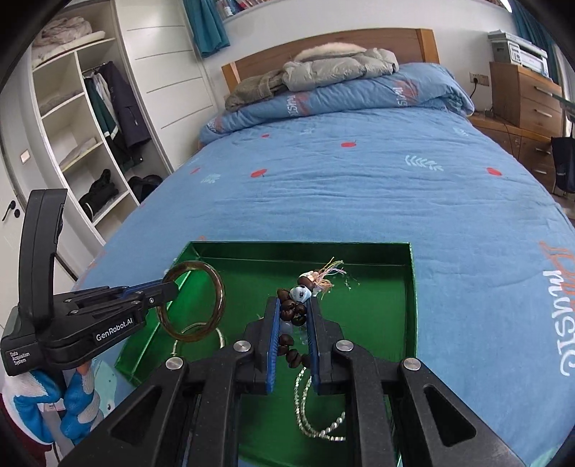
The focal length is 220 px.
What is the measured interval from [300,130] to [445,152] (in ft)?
1.805

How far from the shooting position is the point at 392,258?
0.219m

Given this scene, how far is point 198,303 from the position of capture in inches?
10.31

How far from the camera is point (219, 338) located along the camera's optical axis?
21.5cm

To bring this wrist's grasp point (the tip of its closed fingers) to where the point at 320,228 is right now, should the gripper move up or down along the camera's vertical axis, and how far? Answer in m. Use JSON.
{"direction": "up", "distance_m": 0.060}

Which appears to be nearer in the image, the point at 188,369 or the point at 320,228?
the point at 188,369

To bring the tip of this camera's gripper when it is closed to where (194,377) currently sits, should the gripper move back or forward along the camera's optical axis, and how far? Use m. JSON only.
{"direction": "back", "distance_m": 0.070}

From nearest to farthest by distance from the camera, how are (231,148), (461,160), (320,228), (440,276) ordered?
1. (440,276)
2. (320,228)
3. (461,160)
4. (231,148)

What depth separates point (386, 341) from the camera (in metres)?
0.171

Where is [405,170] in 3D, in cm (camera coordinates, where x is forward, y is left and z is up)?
(38.6, -22.7, 15.0)

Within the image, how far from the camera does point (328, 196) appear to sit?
1.227ft

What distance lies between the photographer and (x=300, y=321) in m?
0.114

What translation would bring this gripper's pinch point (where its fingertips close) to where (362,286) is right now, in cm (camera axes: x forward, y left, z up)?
(9.1, -7.1, -0.7)

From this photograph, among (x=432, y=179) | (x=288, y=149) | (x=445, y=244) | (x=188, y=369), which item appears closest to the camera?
(x=188, y=369)

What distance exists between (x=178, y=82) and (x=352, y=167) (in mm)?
1622

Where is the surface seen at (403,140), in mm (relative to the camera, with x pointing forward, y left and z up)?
(509, -306, 290)

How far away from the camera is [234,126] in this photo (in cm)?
111.8

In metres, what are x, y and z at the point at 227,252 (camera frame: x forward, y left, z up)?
(0.297, 0.090, -0.010)

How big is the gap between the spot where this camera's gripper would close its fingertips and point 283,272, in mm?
134

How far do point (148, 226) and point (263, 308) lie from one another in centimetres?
47.5

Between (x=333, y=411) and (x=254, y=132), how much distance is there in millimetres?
1099

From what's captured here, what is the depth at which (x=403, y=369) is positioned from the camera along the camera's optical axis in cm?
5.8

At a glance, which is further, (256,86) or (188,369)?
(256,86)

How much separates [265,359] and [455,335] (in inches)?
7.32

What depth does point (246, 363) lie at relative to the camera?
68 mm

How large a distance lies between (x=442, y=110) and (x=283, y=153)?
2.819ft

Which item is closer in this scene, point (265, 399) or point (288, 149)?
point (265, 399)
